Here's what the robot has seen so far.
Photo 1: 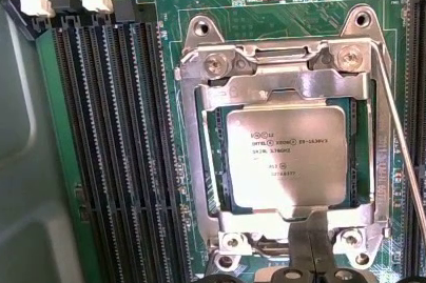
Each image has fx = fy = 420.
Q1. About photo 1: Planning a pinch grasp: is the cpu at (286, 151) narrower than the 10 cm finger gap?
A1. yes

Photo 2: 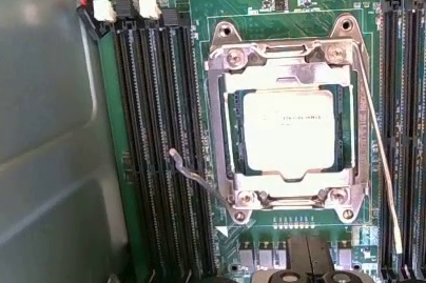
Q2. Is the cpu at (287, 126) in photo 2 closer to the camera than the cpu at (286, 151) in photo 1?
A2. no

